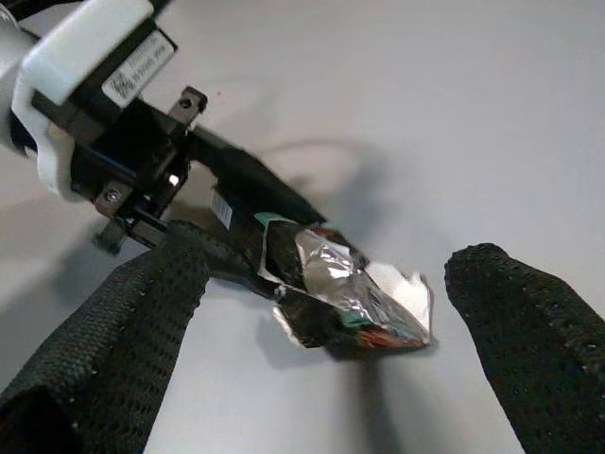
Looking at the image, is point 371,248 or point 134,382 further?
point 371,248

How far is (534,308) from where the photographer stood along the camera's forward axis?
0.07m

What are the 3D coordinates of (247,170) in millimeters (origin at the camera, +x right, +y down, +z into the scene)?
(-26, -24, 182)

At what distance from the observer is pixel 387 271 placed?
0.601 feet

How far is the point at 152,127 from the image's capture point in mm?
175

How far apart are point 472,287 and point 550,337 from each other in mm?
27

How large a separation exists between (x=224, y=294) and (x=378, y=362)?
86 mm

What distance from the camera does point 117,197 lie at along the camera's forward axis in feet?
0.53

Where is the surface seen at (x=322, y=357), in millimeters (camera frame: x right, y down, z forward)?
(9, 61, 174)

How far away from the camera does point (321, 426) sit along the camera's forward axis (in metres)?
0.16

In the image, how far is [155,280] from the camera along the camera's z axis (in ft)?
0.24

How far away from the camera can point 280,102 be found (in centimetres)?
30.2

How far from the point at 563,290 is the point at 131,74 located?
128 mm

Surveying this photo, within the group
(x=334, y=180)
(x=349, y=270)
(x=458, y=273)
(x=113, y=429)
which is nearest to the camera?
(x=113, y=429)

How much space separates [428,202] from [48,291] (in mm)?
225

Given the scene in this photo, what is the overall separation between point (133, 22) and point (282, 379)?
0.15m

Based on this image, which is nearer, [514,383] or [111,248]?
[514,383]

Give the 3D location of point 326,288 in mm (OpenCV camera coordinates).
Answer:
(10, 28, 160)

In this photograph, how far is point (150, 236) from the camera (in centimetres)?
17.1

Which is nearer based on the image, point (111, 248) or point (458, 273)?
point (458, 273)

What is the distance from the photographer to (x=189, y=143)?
188 millimetres

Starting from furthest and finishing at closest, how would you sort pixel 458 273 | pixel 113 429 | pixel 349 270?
pixel 349 270, pixel 458 273, pixel 113 429
